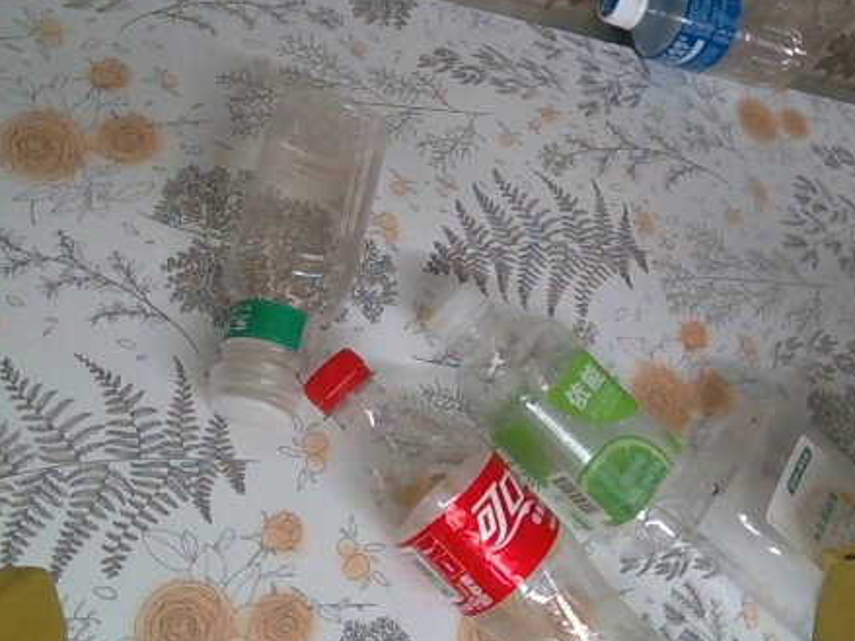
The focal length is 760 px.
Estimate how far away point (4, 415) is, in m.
0.324
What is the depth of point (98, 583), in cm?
31.5
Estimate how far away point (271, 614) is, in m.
0.336
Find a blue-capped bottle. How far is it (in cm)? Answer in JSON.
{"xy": [692, 20], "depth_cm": 51.1}
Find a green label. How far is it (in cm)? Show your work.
Pixel: (275, 322)
Endpoints: (228, 316), (303, 329)
Size in the image = sqrt((303 - 228)^2 + (329 - 316)^2) = 76 px
Physical size ≈ 3.5 cm
Distance from the camera = focal length * physical size / size in the image = 760 * 3.5 / 76 = 35.0 cm
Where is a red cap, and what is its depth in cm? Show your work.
Pixel: (345, 371)
Endpoints: (312, 402), (359, 359)
Size in the image = sqrt((359 - 312)^2 + (402 - 359)^2) = 64 px
Physical size ≈ 2.9 cm
Distance from the camera = focal length * physical size / size in the image = 760 * 2.9 / 64 = 34.4 cm
